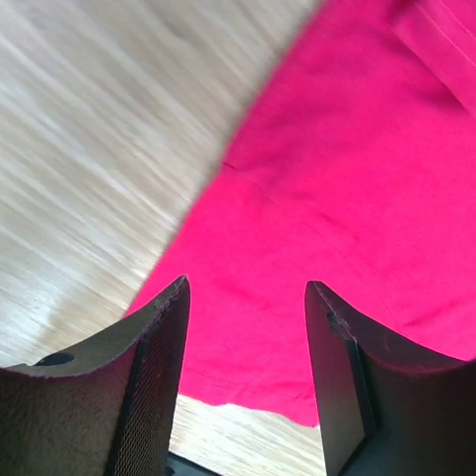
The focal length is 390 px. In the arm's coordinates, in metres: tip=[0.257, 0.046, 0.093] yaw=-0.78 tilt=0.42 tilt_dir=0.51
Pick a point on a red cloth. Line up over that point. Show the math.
Red cloth: at (398, 173)
Where the gripper would land: (233, 206)
Gap right in the picture ≈ 0.095 m
Gap up in the picture ≈ 0.018 m
Picture right, in the arm's axes = (cos(yaw), sin(yaw)) = (cos(-0.78), sin(-0.78)) = (0.711, -0.703)
Picture up, in the arm's axes = (-sin(yaw), cos(yaw)) = (0.703, 0.711)
Move = gap right × picture right + gap up × picture up = 0.095 × (0.711, -0.703) + 0.018 × (0.703, 0.711) = (0.080, -0.054) m
Target = tip + move = (0.257, 0.046) + (0.080, -0.054) = (0.337, -0.008) m
Distance to move = √(0.080² + (-0.054)²) = 0.097 m
Lined up before moving (within 0.02 m)? 0.097 ≥ 0.02, so no
